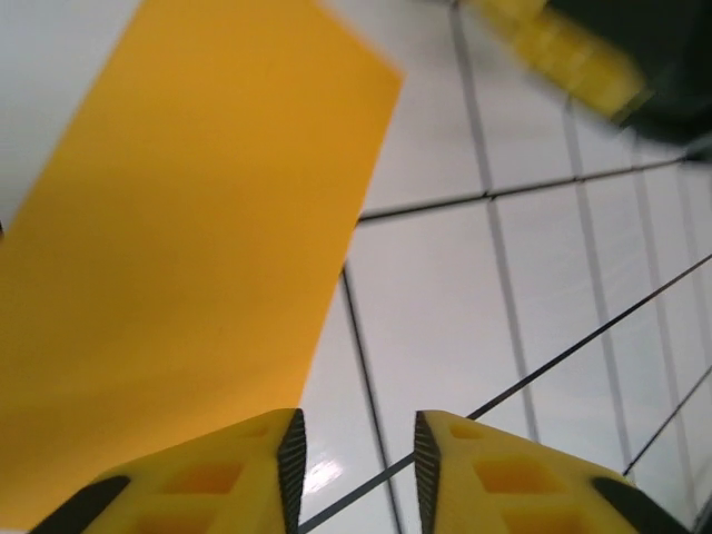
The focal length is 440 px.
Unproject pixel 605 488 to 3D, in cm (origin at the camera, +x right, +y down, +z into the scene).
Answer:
(3.6, 3.1, 6.1)

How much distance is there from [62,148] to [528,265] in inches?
8.56

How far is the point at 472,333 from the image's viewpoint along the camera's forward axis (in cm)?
21.0

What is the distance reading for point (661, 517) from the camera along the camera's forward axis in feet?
0.183

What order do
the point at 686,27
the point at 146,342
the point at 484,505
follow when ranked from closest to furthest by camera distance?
the point at 484,505 → the point at 686,27 → the point at 146,342

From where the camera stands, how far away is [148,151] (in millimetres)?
128

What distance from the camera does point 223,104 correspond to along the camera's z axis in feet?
0.470

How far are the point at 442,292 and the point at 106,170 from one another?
0.456 feet

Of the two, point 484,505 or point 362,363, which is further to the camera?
point 362,363

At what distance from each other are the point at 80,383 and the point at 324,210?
94 mm

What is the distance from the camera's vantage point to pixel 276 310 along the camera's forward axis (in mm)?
150

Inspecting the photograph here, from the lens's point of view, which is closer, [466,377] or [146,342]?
[146,342]

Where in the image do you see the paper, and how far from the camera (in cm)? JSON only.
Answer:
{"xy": [179, 279], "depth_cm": 13.1}

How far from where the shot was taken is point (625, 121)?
0.136 m

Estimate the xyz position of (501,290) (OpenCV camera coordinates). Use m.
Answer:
(0.076, 0.011, 0.226)

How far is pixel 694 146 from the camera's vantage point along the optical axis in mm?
128

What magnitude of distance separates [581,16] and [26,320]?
0.510 ft

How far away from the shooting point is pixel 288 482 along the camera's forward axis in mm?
87
